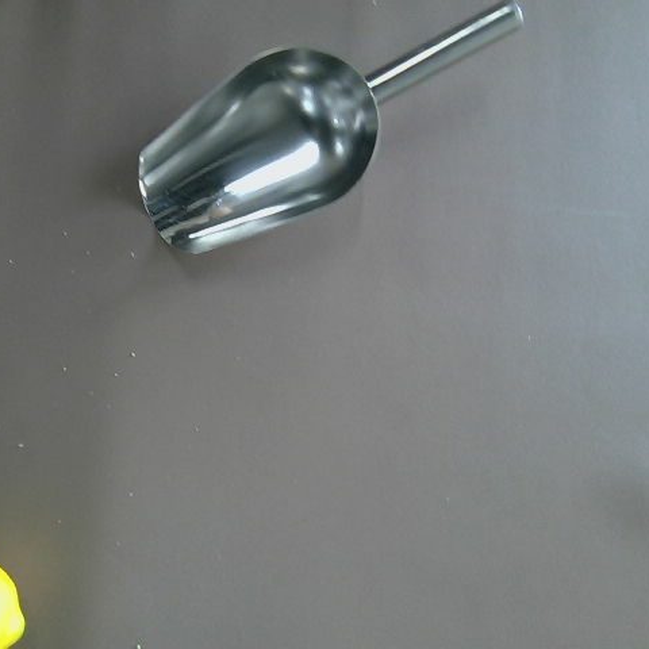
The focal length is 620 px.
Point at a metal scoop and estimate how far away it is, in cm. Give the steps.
Location: (279, 141)
Edge pixels: (292, 49), (367, 162)
Size in the image = √((367 − 292)² + (162 − 49)²) = 136 px
Physical size ≈ 7.9 cm
Depth = focal length × physical size / size in the image = 620 × 7.9 / 136 = 36.0 cm
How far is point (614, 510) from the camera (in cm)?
40.0
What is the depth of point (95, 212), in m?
0.391
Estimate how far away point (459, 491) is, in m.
0.396
